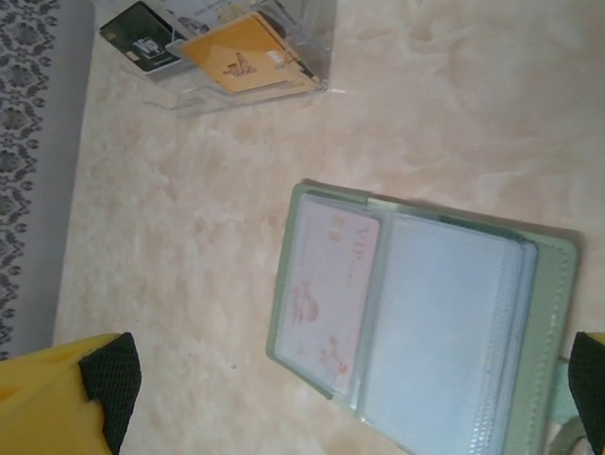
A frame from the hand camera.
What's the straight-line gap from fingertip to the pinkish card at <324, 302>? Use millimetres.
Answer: Around 141 mm.
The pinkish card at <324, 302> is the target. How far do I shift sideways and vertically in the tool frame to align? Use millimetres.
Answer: Left: 15 mm, down: 82 mm.
